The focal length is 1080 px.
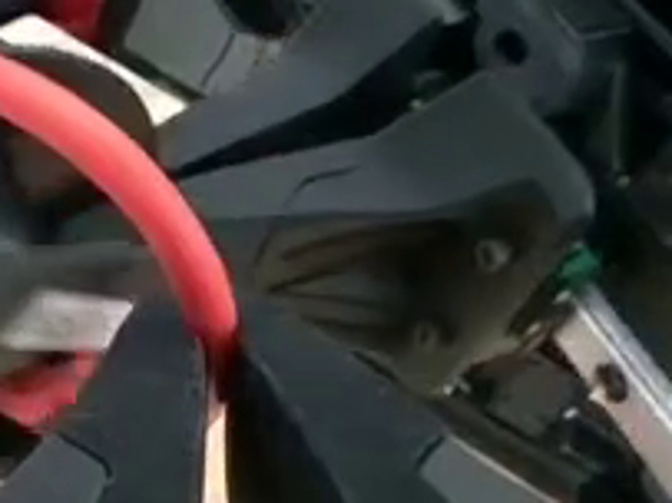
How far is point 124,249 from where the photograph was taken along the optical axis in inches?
5.47

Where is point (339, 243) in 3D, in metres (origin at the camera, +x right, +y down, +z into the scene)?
(0.000, -0.002, 0.178)

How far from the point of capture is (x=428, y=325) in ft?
0.65

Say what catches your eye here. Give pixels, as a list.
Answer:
- red cord (31, 100)

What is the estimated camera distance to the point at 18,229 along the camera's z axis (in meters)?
0.13

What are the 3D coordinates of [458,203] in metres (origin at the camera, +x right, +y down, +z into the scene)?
(0.018, -0.008, 0.176)

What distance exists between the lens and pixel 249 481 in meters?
0.09

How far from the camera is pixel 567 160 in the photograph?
177mm

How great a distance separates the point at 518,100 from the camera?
18.3 centimetres

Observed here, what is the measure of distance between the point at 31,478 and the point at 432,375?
139 mm

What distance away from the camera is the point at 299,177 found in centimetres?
17.5

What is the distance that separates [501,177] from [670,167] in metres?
0.04

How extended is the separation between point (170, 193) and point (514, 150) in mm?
90

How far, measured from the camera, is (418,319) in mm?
199

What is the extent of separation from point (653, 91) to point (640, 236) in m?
0.03
